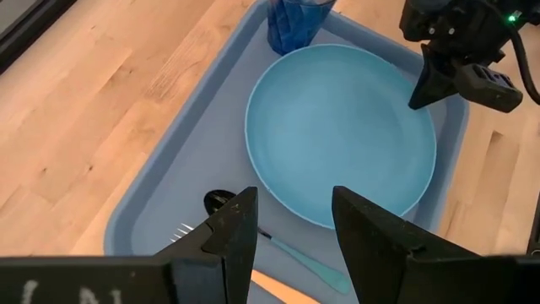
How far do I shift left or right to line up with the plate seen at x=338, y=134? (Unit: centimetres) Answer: Right 7.9 centimetres
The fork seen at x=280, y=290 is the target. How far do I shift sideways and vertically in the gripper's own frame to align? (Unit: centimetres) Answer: Left 0.1 centimetres, down 19.4 centimetres
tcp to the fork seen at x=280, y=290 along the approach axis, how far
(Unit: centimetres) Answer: 14.0 centimetres
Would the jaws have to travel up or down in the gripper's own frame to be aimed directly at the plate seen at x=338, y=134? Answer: Down
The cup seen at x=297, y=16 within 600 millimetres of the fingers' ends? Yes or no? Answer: Yes
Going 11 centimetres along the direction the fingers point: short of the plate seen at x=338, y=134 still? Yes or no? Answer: Yes
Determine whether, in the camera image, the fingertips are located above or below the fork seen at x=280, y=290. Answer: Above
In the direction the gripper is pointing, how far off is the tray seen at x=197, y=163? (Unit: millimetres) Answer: 219 millimetres
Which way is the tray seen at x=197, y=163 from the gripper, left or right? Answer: Left
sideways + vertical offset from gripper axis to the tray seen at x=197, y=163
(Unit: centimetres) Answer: Left 10.3 centimetres, down 7.1 centimetres
